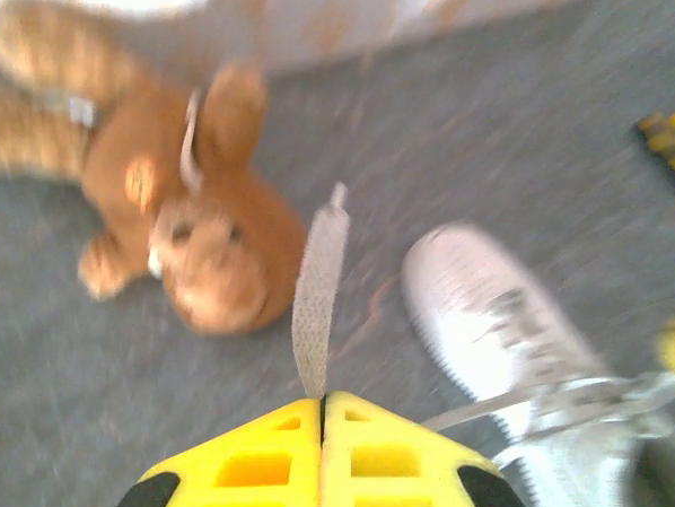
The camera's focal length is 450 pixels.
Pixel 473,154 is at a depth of 44.6 cm.
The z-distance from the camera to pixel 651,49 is 51.6 cm.
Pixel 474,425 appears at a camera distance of 34.6 cm.
